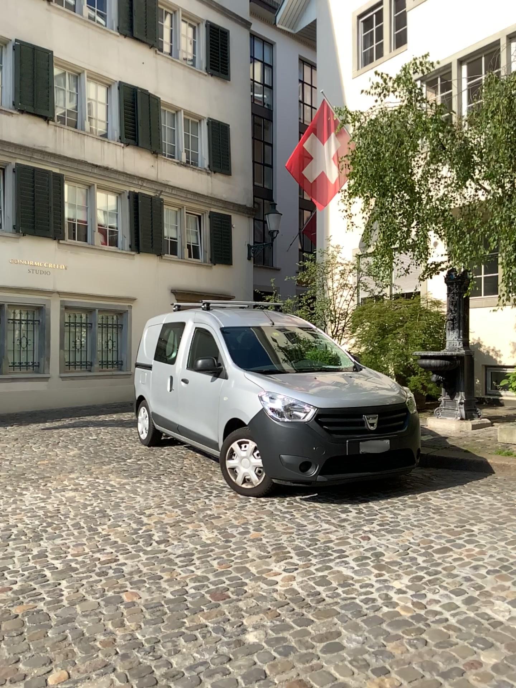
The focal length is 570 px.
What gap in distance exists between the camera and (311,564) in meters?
3.39

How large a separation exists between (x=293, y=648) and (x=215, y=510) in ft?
6.67

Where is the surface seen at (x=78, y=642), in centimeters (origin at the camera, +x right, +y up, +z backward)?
(-83, -137, -261)

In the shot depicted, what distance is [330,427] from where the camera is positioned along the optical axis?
4.89 m

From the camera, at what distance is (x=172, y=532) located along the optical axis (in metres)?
4.00

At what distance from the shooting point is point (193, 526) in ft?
13.5

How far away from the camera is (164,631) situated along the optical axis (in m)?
2.69

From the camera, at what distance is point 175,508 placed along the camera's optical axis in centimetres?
455

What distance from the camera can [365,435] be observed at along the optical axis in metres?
4.98

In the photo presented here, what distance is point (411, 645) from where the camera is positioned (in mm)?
2496

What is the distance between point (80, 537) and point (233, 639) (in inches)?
65.8

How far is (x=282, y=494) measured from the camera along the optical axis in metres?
4.91

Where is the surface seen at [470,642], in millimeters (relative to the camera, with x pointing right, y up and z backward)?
(924, -1313, -2500)

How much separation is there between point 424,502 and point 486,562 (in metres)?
1.18

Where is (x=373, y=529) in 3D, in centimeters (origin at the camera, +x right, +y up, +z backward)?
(79, -130, -395)
